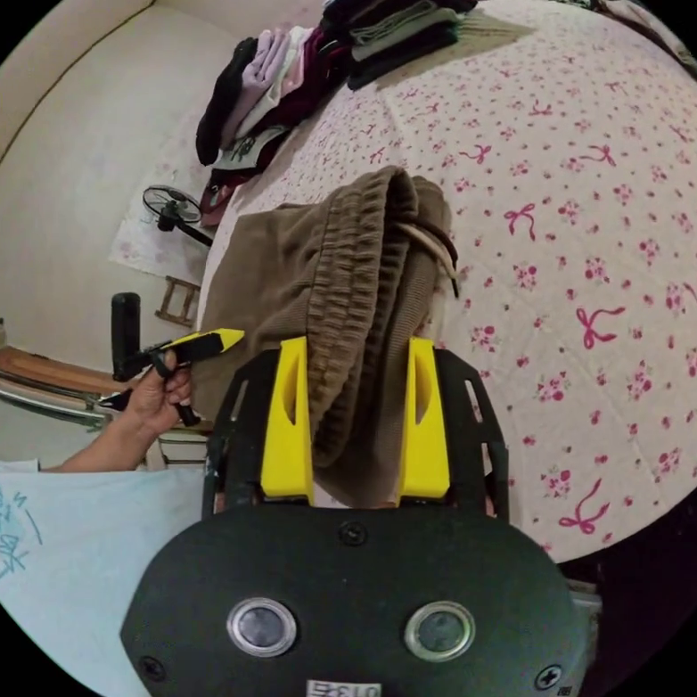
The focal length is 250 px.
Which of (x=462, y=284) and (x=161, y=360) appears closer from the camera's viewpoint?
(x=462, y=284)

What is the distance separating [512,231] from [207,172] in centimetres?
225.8

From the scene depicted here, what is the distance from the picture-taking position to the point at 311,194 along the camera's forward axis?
34.5cm

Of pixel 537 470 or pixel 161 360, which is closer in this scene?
pixel 537 470

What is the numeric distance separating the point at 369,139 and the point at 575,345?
0.357 meters

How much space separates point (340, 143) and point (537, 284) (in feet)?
1.279

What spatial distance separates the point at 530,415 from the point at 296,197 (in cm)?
44.3

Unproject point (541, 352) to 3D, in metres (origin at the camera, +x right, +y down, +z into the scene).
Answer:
(0.113, 0.003, 0.121)

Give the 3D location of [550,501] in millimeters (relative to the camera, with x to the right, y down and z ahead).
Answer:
(113, 87, 97)

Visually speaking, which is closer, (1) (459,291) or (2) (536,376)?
(2) (536,376)

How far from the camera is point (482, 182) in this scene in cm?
16.2

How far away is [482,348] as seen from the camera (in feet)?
0.480

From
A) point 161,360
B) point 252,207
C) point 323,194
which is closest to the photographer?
point 161,360

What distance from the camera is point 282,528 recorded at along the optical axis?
0.046 m

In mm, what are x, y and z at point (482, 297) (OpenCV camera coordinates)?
(90, -34, 152)

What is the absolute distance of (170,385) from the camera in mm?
242

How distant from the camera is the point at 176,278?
1.551m

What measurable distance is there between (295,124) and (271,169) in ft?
0.509

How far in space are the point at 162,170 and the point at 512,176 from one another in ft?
7.362

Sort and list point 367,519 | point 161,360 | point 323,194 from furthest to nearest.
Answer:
point 323,194, point 161,360, point 367,519

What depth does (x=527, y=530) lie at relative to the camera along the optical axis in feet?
0.327

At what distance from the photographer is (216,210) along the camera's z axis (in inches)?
59.88

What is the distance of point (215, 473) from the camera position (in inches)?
2.51
